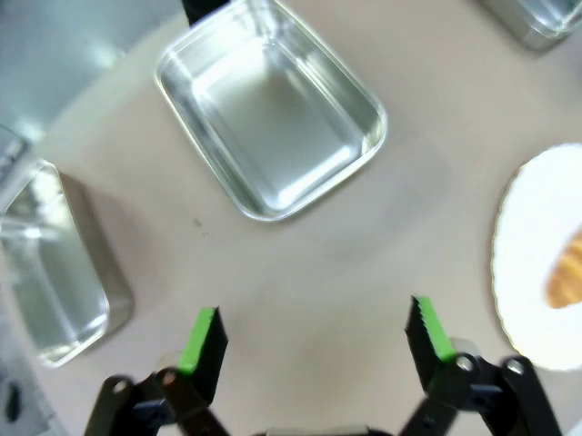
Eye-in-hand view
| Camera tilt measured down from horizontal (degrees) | 80° |
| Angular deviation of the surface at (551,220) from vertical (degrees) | 87° |
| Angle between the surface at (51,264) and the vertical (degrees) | 87° |
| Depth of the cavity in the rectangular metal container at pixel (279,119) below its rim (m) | 0.053 metres |
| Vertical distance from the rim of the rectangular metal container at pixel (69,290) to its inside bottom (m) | 0.050 metres |
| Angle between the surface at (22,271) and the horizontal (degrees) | 85° |
